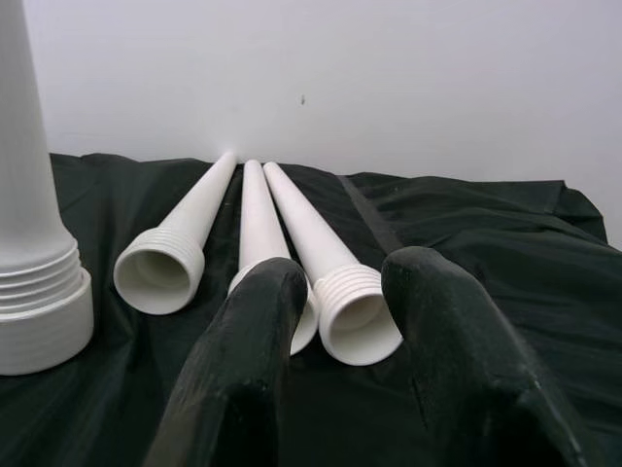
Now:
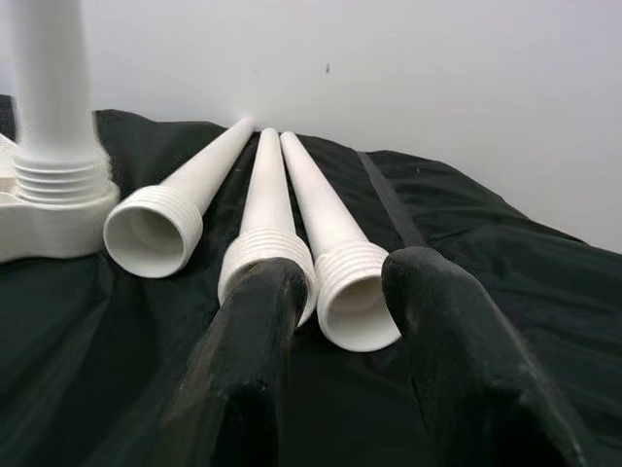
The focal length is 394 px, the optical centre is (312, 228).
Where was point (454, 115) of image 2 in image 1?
[424, 133]
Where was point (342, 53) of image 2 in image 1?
[315, 85]
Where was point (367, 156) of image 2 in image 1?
[348, 179]
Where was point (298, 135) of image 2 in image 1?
[280, 165]
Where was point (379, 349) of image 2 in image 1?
[380, 361]
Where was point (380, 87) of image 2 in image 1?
[353, 113]
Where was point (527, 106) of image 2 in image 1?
[490, 120]
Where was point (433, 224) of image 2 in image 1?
[416, 239]
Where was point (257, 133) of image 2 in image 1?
[240, 166]
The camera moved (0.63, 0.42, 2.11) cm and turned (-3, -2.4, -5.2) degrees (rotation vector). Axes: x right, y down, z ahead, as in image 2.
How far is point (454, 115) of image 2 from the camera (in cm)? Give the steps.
Same point in image 1: (424, 133)
Lens distortion: small
Without the rotation = (424, 133) rotated by (3, 2.4, 5.2) degrees = (453, 121)
Shift in y = 121 − 115 = 6 px, too small to triangulate
Estimated depth ≈ 56.7 cm
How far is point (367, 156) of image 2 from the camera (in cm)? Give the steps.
Same point in image 1: (348, 179)
Lens distortion: small
Without the rotation = (348, 179) rotated by (3, 2.4, 5.2) degrees = (370, 162)
Shift in y = 162 − 156 = 6 px, too small to triangulate
Estimated depth ≈ 54.8 cm
